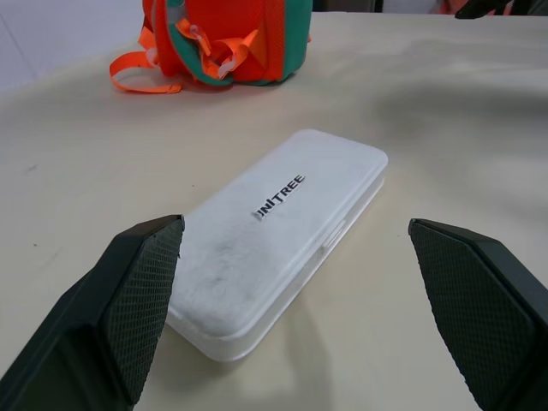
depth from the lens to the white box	17.6 cm
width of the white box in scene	7.5 cm
